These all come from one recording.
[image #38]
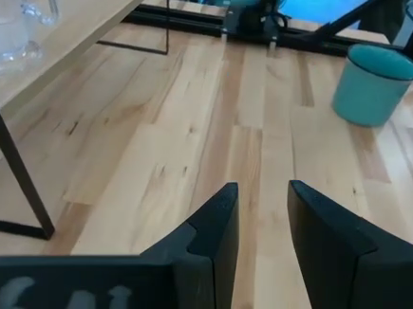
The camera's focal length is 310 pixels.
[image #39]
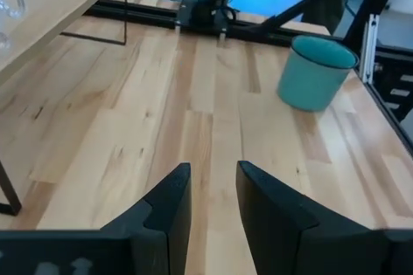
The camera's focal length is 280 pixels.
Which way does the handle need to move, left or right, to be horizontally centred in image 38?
right
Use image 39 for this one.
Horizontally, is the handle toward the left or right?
left
